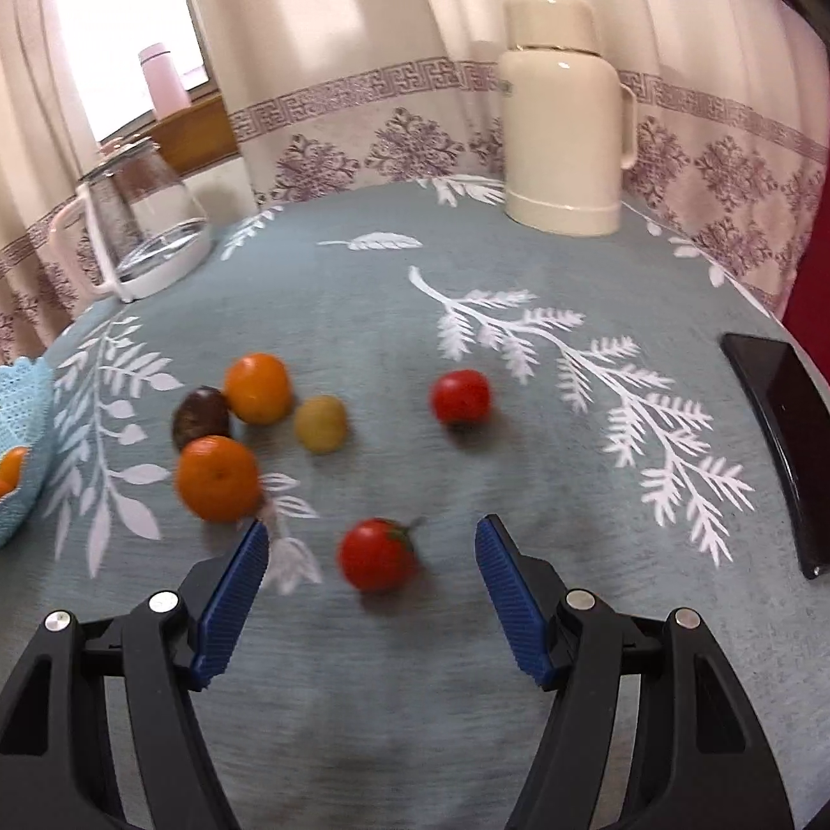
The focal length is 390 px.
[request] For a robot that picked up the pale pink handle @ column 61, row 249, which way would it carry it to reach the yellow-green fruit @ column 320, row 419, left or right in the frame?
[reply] right
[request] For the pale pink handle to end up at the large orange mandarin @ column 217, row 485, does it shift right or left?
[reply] right
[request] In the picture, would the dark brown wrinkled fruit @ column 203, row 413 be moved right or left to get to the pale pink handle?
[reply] left
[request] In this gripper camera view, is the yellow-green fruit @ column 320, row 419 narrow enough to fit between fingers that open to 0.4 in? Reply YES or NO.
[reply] NO
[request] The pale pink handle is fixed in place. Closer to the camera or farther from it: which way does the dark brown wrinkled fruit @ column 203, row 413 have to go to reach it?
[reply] farther
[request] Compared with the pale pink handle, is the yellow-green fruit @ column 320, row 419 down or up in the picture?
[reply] down
